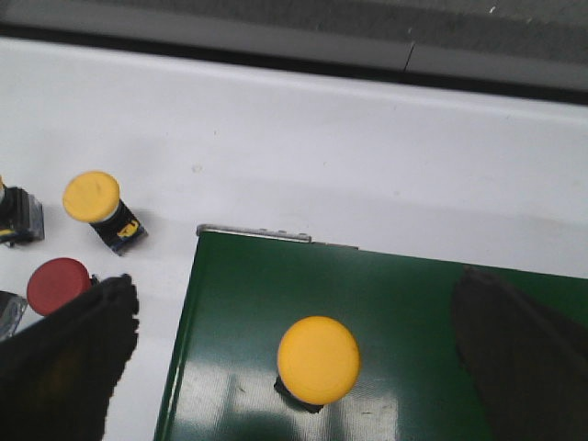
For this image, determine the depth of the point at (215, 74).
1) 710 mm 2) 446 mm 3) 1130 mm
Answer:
2
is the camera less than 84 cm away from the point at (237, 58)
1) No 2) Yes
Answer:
2
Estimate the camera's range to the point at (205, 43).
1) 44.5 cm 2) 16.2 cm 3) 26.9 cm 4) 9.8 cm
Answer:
1
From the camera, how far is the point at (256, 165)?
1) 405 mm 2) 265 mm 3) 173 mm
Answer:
1
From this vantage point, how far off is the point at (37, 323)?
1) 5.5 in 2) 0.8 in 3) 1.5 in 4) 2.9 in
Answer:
4
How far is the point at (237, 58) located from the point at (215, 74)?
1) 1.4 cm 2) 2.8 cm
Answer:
2
